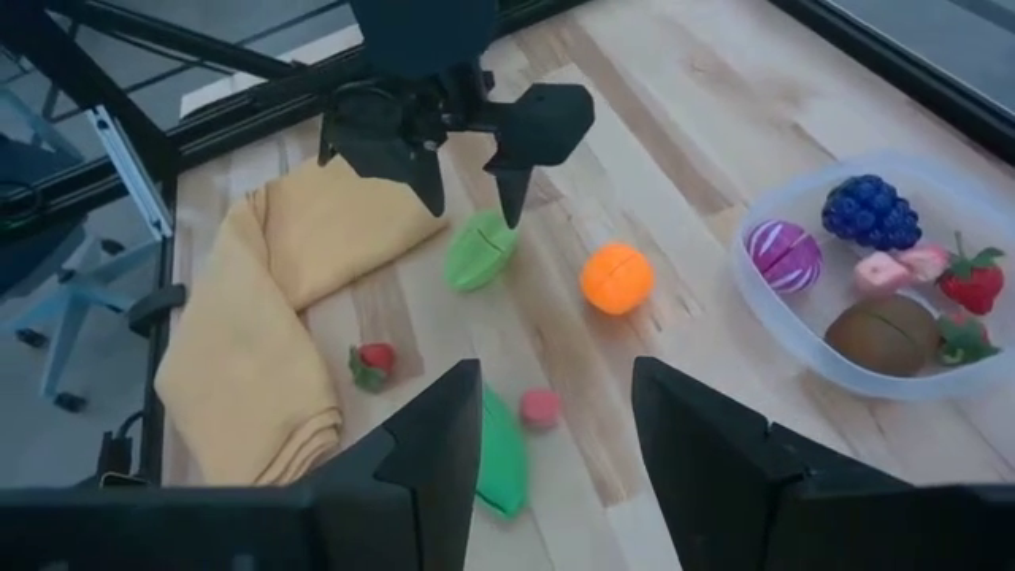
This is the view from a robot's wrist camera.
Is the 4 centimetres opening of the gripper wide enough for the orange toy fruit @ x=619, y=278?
No.
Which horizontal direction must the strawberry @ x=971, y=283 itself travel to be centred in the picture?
Left.
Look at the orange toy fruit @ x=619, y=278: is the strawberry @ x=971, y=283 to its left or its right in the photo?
Right.
